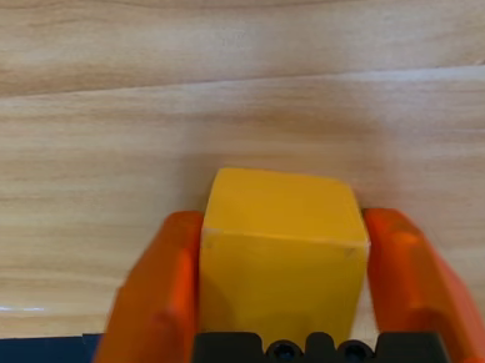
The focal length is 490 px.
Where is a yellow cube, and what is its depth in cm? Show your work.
Location: (284, 245)
Opposite edges: (200, 252), (365, 269)
Size in pixels = √((365 − 200)² + (269 − 252)²) = 166 px
True size ≈ 3.9 cm
Distance = focal length × true size ÷ size in pixels = 490 × 3.9 ÷ 166 = 11.5 cm
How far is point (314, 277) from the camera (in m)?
0.116
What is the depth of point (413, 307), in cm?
10.0
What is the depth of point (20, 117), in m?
0.142
